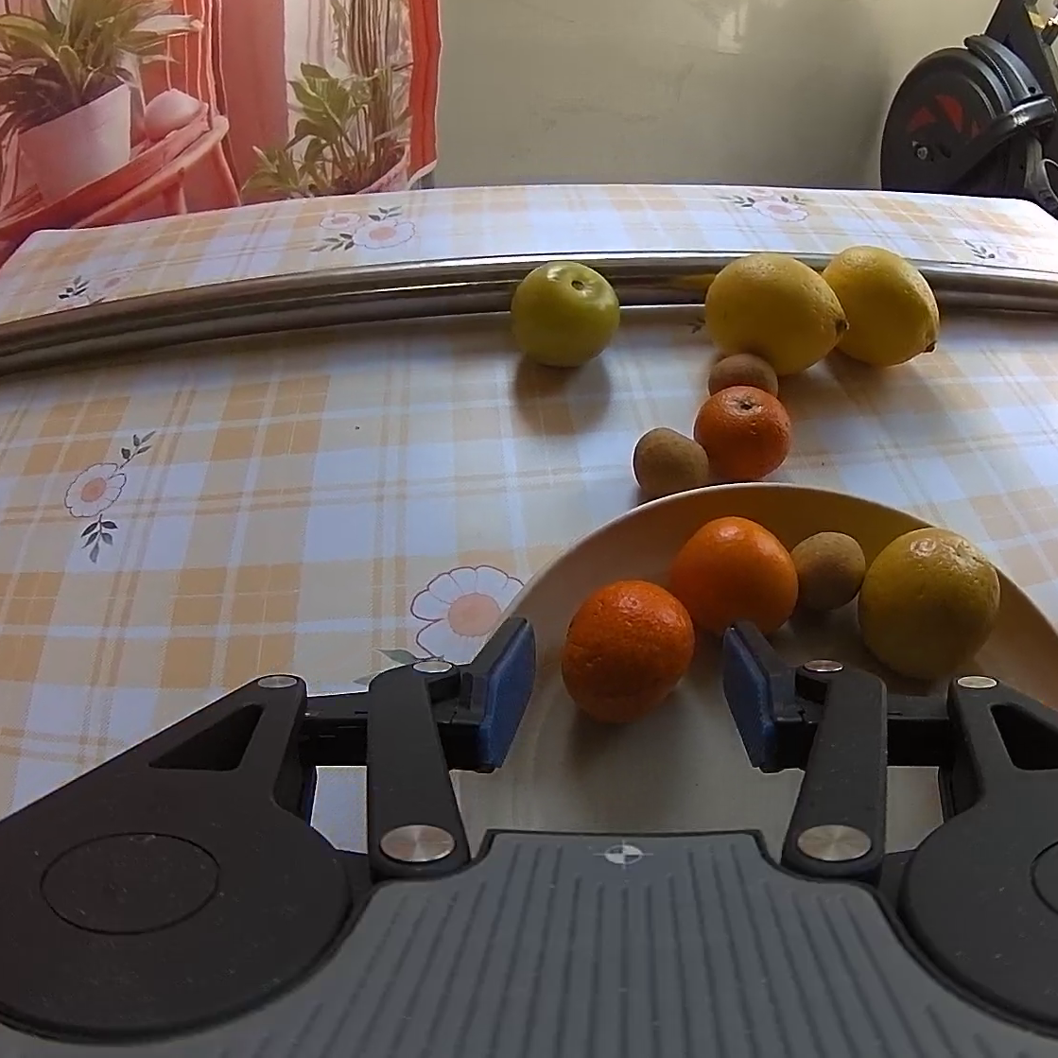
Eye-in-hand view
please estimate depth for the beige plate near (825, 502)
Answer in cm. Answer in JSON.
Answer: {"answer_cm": 23.8}
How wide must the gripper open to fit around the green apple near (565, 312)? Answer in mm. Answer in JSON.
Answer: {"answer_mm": 47}
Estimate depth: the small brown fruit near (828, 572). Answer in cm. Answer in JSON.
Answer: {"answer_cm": 21.9}
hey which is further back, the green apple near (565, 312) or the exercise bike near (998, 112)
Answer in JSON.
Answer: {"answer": "exercise bike"}
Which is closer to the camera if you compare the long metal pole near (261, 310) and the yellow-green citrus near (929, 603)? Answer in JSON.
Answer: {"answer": "yellow-green citrus"}
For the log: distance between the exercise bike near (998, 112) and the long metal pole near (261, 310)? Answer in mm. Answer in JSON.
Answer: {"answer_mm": 1220}
